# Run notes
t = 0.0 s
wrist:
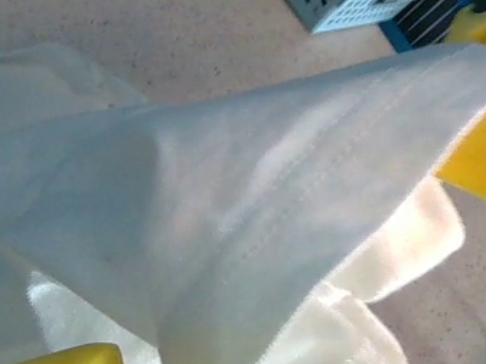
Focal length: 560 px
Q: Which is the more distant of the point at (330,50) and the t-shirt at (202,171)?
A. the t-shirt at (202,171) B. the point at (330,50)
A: B.
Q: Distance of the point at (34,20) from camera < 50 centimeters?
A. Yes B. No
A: A.
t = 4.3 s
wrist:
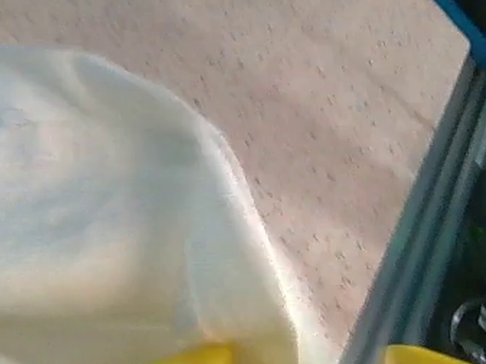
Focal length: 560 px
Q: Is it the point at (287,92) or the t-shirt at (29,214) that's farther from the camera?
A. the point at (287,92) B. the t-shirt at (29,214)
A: A.
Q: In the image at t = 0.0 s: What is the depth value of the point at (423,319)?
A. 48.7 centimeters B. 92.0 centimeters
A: A.
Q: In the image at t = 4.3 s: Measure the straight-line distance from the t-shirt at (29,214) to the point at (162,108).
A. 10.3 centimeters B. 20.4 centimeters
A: A.
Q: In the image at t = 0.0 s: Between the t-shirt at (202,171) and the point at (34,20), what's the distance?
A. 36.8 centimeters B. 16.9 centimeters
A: A.
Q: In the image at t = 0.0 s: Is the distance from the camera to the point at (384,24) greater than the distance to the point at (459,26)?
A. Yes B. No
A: A.
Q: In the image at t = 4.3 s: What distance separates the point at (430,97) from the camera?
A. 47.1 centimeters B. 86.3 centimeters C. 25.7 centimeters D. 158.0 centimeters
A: A.
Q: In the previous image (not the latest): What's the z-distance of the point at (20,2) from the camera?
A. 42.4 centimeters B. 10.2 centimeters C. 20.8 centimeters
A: A.
